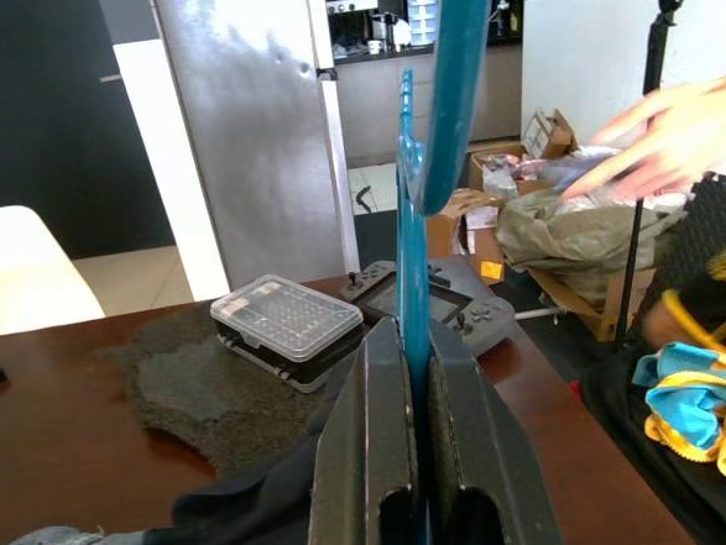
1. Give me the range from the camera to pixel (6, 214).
106.4 cm
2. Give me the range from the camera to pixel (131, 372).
52.8 cm
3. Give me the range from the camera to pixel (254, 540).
30.1 cm
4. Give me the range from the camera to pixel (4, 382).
58.4 cm
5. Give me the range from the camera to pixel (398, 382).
8.0 cm
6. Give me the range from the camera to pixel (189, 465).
43.5 cm
